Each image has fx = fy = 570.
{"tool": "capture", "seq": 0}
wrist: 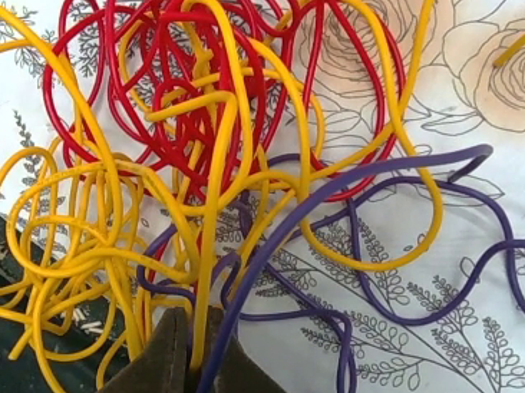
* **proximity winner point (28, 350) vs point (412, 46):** point (412, 46)
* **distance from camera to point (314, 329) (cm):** 16
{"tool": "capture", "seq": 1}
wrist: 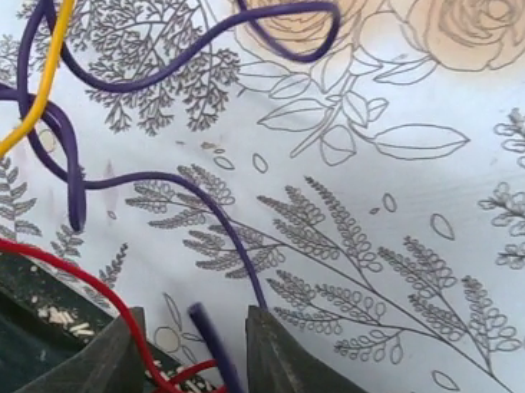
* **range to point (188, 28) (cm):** 16
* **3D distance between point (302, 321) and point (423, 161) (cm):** 5
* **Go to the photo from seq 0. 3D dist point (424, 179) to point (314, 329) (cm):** 5
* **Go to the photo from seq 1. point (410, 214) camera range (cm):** 14
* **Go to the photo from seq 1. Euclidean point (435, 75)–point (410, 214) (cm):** 3
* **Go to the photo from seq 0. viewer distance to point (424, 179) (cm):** 14
